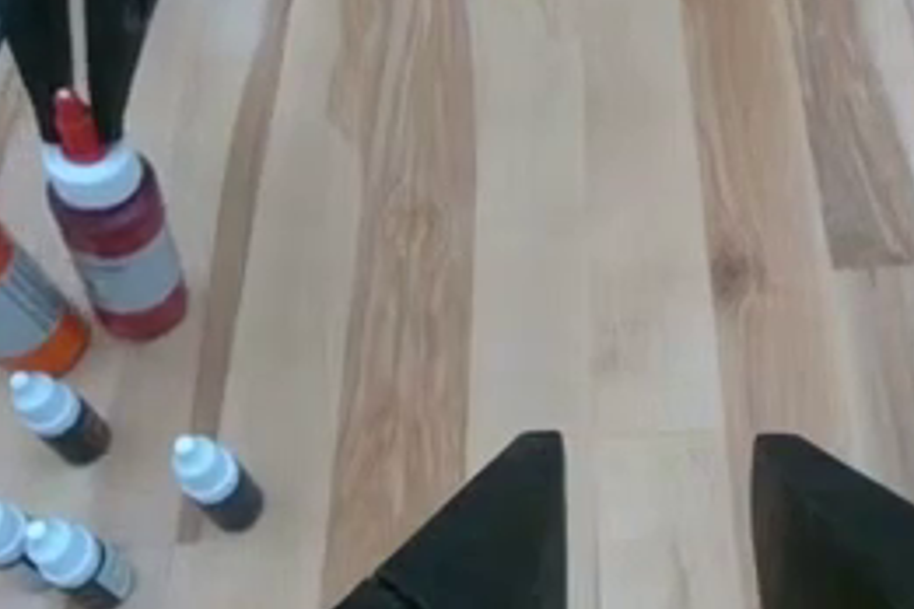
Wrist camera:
Operator: Would you say the red-tipped bottle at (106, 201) is narrower than 20 mm? (Y/N)
Robot: N
Operator: With the red-tipped bottle as the fixed target, is the white cap at (43, 397) moved down or up in the image?
Robot: up
Operator: Does the red-tipped bottle have to shift right or left so it's in the horizontal middle of the photo?
Robot: right
